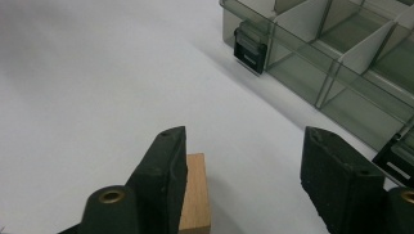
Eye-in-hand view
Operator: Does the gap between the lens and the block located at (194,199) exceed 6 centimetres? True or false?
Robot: True
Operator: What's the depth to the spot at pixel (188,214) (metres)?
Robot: ~0.116 metres
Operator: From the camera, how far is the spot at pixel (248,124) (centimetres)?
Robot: ~17.7 centimetres
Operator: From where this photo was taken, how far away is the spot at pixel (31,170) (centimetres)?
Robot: ~15.9 centimetres
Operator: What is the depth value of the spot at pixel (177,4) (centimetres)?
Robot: ~26.8 centimetres
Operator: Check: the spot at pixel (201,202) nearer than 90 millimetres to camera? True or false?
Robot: False
